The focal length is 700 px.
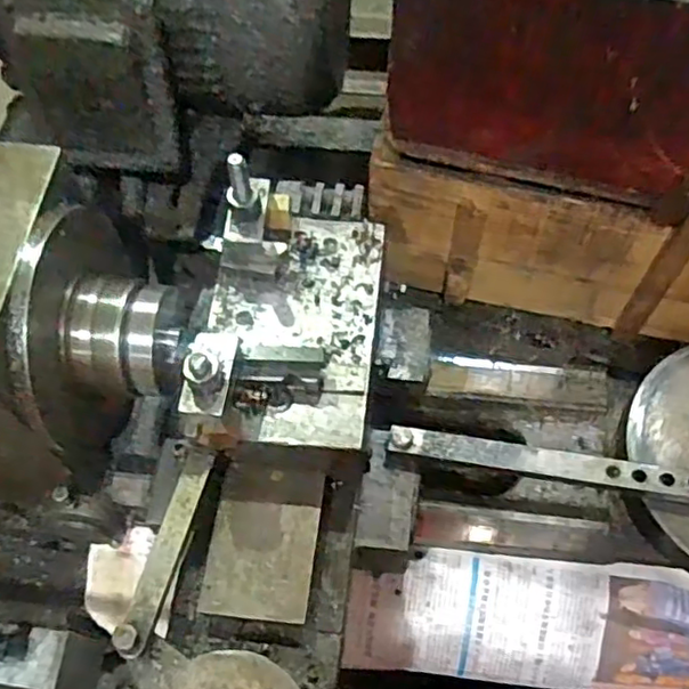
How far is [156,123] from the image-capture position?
0.61 metres

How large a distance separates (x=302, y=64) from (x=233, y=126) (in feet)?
0.33

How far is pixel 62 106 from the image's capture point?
23.55 inches

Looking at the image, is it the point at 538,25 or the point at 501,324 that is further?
the point at 501,324

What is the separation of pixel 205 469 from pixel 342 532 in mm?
99

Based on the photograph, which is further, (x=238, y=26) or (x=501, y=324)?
(x=501, y=324)

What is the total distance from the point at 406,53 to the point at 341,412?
263mm

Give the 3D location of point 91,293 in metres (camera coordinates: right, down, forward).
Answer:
(-0.150, -0.026, 0.426)

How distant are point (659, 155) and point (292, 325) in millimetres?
290

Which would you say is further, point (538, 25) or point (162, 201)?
point (162, 201)

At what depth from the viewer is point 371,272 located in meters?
0.50

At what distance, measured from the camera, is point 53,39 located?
0.56m

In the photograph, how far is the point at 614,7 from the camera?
1.537ft

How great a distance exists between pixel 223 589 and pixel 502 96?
15.63 inches

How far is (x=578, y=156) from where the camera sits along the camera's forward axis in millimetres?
552

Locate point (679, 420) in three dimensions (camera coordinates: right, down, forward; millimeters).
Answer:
(237, 58, 491)

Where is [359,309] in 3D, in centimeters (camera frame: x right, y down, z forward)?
(1.0, -1.9, 48.4)

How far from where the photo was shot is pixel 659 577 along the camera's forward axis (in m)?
0.53

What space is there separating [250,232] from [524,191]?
24.1cm

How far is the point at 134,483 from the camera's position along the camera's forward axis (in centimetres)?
50.9

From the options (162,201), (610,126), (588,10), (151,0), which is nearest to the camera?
(588,10)

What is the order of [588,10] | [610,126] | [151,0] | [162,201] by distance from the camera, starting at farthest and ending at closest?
[162,201] > [151,0] > [610,126] > [588,10]

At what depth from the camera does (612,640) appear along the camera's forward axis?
52.0cm
